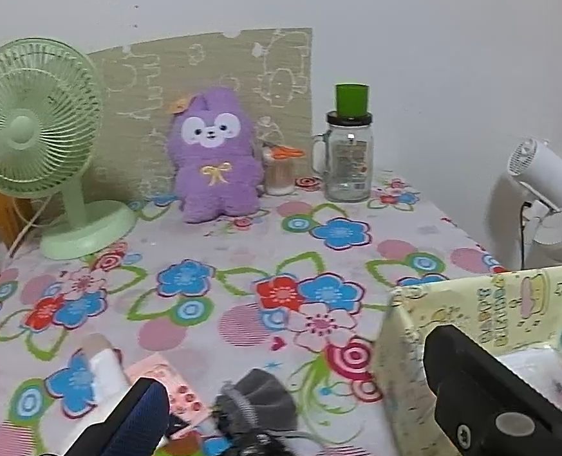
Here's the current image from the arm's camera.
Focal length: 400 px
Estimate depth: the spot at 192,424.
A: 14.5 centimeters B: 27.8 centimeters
B: 27.8 centimeters
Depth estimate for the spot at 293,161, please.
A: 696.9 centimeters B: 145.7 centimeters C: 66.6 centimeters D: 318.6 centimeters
C: 66.6 centimeters
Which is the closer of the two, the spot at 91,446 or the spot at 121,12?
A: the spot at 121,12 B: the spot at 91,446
B: the spot at 91,446
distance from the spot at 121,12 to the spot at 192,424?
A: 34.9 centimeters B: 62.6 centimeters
B: 62.6 centimeters
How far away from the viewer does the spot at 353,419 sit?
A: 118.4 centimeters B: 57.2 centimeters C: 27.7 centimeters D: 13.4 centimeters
C: 27.7 centimeters
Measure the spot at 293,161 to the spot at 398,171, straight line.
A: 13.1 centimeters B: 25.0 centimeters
B: 25.0 centimeters
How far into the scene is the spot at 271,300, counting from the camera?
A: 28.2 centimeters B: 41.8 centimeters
B: 41.8 centimeters
